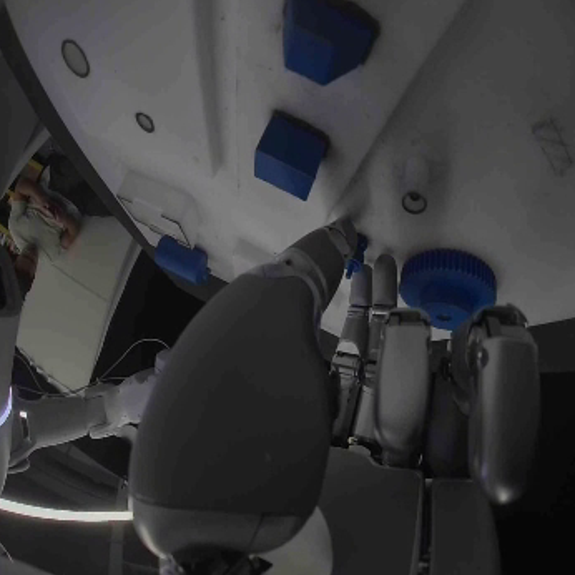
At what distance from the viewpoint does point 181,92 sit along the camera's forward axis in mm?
71

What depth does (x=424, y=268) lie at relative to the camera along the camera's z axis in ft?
0.29

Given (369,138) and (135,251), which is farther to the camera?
(135,251)

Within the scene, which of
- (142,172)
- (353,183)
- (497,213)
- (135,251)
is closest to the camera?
(497,213)

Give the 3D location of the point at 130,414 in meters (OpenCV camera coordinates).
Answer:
(-0.341, 0.208, 0.388)

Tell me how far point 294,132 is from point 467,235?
0.07m

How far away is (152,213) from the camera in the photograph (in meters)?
0.15

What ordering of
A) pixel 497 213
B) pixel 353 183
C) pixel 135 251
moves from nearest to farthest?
pixel 497 213 < pixel 353 183 < pixel 135 251

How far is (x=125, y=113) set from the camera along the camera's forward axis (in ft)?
0.28

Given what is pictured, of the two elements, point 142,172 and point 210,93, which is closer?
point 210,93

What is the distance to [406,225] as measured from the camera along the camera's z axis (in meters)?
0.09

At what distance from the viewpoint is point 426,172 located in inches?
2.43

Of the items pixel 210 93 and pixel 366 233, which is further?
pixel 366 233

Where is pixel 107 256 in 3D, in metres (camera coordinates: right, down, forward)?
(-1.201, -0.189, 1.244)

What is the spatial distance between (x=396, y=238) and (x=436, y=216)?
0.02 meters

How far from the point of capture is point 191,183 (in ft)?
0.43

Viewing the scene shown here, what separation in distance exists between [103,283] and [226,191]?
160.7 centimetres

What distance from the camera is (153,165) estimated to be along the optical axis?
124mm

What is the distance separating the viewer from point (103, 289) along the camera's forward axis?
3.986ft

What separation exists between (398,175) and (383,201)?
1.4 centimetres

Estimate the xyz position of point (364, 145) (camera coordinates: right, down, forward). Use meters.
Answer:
(0.023, -0.036, 0.063)

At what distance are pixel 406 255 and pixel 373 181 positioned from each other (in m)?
0.04
